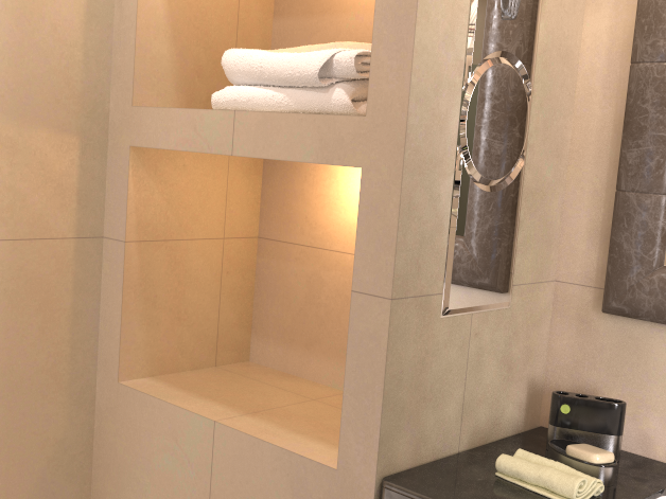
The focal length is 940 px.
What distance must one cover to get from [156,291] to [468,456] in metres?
0.74

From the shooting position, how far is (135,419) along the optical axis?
74.0 inches

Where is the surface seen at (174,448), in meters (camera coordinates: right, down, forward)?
(-0.31, 0.39, 1.80)

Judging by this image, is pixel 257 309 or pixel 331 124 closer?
pixel 331 124

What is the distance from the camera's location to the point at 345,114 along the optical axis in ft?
5.10

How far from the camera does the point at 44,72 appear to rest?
70.0 inches

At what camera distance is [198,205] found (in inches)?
79.4

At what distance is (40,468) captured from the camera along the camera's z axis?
1.89 metres

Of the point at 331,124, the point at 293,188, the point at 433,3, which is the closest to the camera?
the point at 433,3

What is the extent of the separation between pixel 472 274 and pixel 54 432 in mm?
929

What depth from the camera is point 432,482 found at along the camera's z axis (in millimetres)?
1470

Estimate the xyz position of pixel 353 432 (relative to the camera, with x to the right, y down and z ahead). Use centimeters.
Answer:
(3, 29, 149)

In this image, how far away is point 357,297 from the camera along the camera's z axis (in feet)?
4.85

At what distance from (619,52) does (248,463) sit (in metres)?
0.98

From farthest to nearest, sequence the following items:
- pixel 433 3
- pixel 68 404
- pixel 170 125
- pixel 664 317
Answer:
pixel 68 404 > pixel 170 125 > pixel 664 317 > pixel 433 3

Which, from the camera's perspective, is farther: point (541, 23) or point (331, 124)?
point (541, 23)

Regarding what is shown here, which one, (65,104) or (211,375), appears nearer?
(65,104)

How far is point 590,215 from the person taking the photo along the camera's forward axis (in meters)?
1.76

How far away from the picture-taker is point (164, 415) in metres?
1.82

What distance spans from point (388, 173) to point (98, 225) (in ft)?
2.47

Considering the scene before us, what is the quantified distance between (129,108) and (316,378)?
704mm

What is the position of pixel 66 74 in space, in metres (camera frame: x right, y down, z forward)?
(-0.52, -0.34, 1.82)

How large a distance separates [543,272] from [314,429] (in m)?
0.51
